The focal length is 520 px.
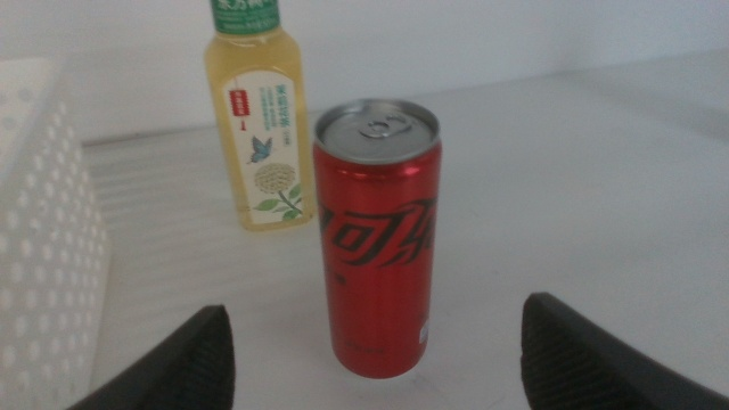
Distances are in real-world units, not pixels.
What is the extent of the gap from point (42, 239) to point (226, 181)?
0.681ft

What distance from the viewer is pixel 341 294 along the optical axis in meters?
0.254

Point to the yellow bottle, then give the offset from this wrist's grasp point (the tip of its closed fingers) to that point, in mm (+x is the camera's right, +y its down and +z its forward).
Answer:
(261, 125), offset (-72, -83, 220)

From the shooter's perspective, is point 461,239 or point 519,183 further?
point 519,183

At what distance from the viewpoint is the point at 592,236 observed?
38.2 cm

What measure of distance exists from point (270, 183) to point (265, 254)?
5.2 cm

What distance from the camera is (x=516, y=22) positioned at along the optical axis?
1.792ft

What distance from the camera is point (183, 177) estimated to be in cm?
46.4

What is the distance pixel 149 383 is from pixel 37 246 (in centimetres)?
20.3

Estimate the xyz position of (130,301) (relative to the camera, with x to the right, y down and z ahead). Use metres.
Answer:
(-0.153, 0.063, 0.338)

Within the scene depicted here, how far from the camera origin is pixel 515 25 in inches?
21.58

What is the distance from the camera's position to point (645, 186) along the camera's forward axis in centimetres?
43.4

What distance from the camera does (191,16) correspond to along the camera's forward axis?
459 millimetres

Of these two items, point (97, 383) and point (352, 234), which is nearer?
point (352, 234)

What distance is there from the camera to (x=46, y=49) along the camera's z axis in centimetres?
44.3

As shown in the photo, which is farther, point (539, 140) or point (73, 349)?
point (539, 140)

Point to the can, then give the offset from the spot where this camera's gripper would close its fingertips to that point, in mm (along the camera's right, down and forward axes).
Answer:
(378, 228), offset (2, -21, 99)

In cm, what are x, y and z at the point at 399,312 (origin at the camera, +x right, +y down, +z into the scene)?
(1.7, 5.4, 25.5)

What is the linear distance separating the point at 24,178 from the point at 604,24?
57.4 centimetres
